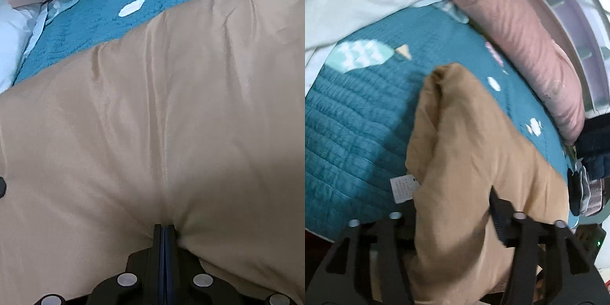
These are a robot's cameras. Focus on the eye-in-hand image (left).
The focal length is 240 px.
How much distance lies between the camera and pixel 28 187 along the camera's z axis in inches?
5.21

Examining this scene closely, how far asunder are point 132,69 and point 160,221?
87 millimetres

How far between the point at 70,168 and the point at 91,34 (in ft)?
0.893

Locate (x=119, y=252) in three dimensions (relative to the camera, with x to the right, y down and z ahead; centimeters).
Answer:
(-1.5, 4.4, 10.2)

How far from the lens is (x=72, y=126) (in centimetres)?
13.7

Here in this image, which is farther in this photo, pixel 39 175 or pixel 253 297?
pixel 39 175

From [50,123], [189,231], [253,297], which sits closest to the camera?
[253,297]

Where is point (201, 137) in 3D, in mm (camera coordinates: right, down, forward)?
(21, -6, 103)

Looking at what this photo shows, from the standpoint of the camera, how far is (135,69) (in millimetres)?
137

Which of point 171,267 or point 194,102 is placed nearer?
point 171,267

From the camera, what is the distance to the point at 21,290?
106 mm

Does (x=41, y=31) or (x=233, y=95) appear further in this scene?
(x=41, y=31)

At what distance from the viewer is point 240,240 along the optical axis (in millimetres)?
83

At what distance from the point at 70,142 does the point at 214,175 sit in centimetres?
8.2

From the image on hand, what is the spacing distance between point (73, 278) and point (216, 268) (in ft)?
0.218

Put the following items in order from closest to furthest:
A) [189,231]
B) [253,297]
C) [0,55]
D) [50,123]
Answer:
[253,297], [189,231], [50,123], [0,55]

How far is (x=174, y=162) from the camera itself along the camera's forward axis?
0.106 metres

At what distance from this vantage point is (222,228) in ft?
0.291

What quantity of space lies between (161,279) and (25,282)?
88 millimetres

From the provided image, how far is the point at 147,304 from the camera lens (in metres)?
0.061

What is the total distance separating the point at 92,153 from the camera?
0.413ft

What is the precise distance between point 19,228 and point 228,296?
4.71 inches

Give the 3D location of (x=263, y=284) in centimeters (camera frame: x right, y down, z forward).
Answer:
(4.1, 4.8, 7.4)
